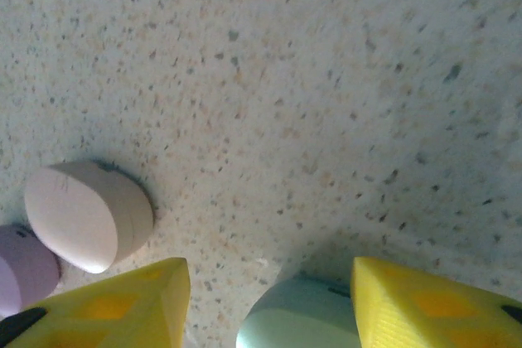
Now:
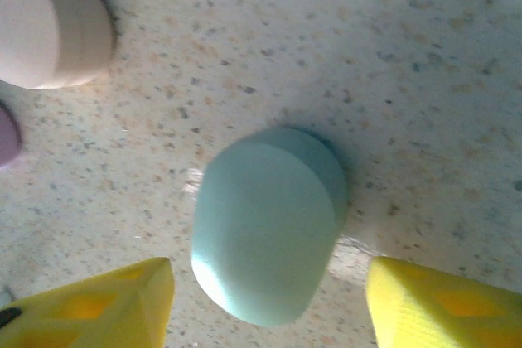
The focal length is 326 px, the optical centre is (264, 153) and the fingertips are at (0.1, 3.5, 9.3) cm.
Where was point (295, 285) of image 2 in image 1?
out of view
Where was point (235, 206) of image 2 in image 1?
out of view
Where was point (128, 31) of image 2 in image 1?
[166, 219]
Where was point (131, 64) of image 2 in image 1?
[166, 241]
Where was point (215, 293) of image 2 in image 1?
out of view
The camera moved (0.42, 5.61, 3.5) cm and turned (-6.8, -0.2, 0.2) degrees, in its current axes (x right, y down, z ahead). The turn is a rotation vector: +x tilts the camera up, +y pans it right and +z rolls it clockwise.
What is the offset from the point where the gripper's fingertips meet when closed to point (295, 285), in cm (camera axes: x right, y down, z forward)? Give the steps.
In image 1: out of view, so can't triangulate
Estimated depth ≈ 8.2 cm
Right of the camera = (x − centre x) × depth / focal length = (295 − 264) × 8.2 / 326 = 0.8 cm
Down from the camera = (y − centre y) × depth / focal length = (285 − 153) × 8.2 / 326 = 3.3 cm
From the fingertips = (right, down, depth) − fingertips = (0.8, 3.3, 8.2) − (0.1, 3.5, 9.3) = (0.7, -0.2, -1.1) cm
If I closed now, would that point be between the fingertips? yes
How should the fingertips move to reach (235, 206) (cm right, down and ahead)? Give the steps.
In image 1: out of view, so can't triangulate
Estimated depth ≈ 8.1 cm
Right of the camera = (x − centre x) × depth / focal length = (235 − 264) × 8.1 / 326 = -0.7 cm
Down from the camera = (y − centre y) × depth / focal length = (206 − 153) × 8.1 / 326 = 1.3 cm
From the fingertips = (right, down, depth) − fingertips = (-0.7, 1.3, 8.1) − (0.1, 3.5, 9.3) = (-0.8, -2.2, -1.2) cm
If I closed now, would that point be between the fingertips? no
